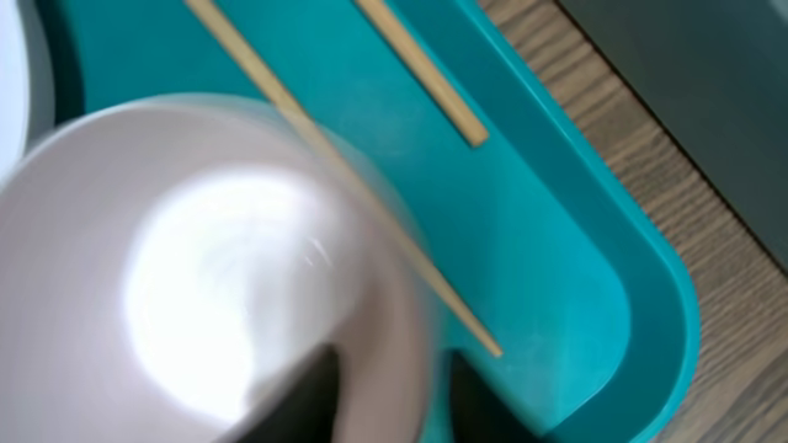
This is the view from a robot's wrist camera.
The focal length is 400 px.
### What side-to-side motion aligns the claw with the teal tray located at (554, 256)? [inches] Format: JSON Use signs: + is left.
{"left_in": -2.3}

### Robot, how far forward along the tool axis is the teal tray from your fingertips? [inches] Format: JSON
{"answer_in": 2.1}

